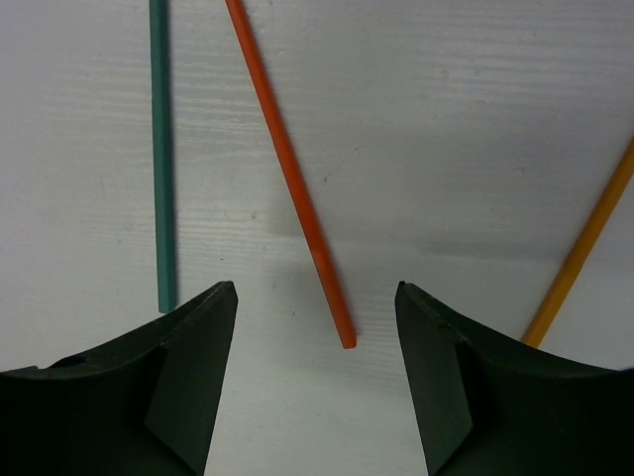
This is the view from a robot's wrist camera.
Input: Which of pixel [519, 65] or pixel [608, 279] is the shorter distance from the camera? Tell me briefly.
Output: That's pixel [519, 65].
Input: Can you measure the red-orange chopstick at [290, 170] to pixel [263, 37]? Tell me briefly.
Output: Approximately 4.9 centimetres.
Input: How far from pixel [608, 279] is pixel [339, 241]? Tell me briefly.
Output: 11.2 centimetres
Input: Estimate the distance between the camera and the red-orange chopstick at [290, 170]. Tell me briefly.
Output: That's 15.6 centimetres.
